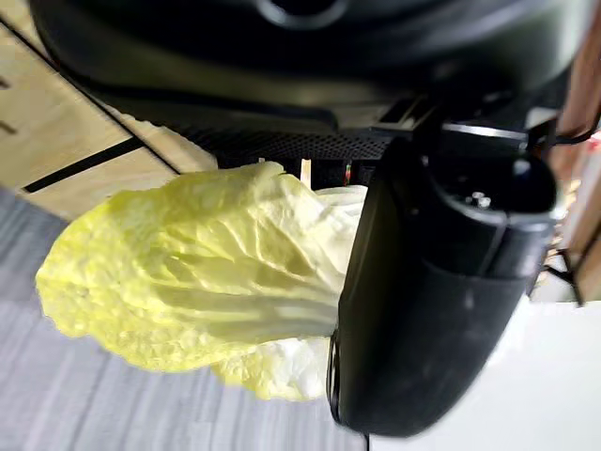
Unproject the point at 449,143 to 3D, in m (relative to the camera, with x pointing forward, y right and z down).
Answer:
(0.052, 0.024, -0.016)

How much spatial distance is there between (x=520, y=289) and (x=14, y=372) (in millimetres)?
873

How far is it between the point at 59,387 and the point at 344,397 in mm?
855

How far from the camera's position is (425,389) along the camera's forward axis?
0.064m

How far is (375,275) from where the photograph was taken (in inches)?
2.38

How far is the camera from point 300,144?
0.084 m

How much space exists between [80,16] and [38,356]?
852 mm

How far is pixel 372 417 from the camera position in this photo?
7.3 cm

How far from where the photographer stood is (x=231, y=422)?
3.473 ft

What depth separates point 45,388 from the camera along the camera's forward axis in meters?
0.611

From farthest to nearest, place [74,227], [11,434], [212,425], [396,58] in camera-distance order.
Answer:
[212,425], [11,434], [74,227], [396,58]

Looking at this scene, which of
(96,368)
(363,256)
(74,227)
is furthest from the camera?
(96,368)

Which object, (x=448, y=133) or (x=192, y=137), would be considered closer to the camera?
(x=448, y=133)

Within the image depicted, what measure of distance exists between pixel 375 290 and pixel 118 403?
0.951m

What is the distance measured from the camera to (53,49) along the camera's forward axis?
48 millimetres

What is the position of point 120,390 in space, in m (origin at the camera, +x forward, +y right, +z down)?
(0.745, -0.504, 0.411)

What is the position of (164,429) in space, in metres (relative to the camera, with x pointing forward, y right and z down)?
(0.828, -0.432, 0.571)

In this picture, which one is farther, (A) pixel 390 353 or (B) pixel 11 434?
(B) pixel 11 434

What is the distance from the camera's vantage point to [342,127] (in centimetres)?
6.1

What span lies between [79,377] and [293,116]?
2.951 feet

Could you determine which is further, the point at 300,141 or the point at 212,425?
the point at 212,425

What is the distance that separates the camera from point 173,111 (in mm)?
60

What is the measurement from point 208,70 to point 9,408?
86.0cm
